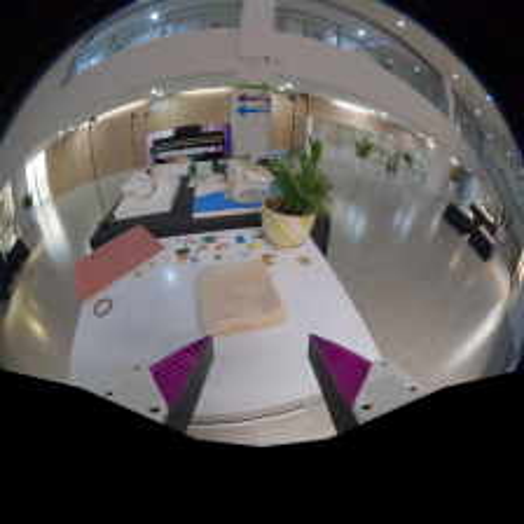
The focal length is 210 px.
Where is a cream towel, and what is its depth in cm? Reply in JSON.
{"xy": [235, 298], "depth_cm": 49.8}
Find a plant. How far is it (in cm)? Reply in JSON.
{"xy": [305, 190], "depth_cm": 54.9}
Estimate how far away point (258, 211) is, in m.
0.890
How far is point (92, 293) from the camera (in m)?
0.472
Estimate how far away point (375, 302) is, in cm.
158.3
